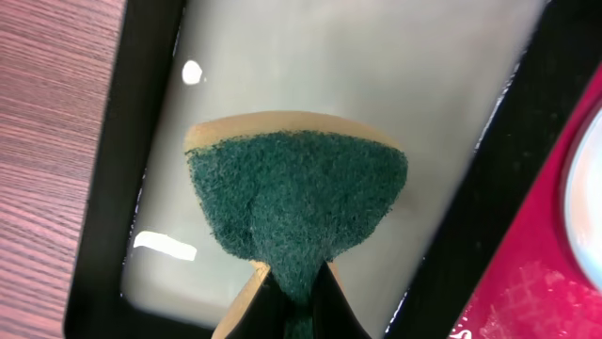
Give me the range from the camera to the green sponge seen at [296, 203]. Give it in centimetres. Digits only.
8.5
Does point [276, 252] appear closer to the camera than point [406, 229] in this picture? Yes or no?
yes
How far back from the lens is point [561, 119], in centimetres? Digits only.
13.4
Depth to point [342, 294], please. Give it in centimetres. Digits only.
7.3
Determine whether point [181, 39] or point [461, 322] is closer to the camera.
point [181, 39]
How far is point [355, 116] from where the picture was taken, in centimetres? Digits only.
16.8
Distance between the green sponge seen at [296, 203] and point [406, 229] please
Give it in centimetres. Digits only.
12.2
